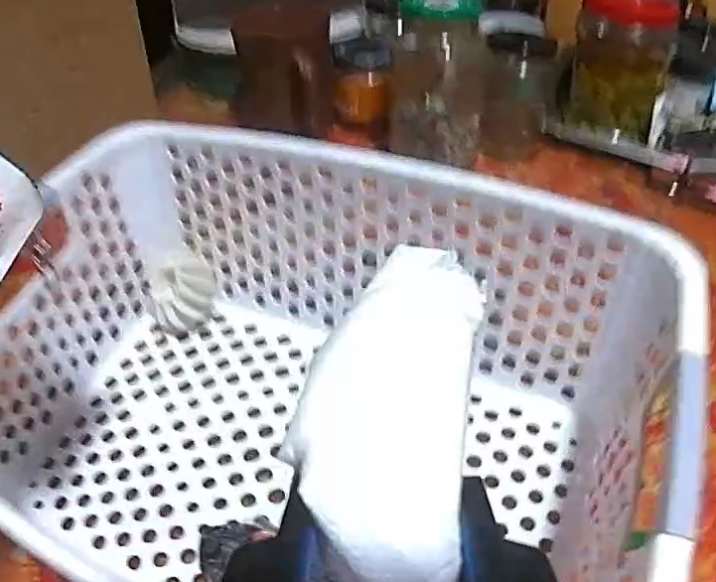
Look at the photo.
| can see the white perforated basket | YES |
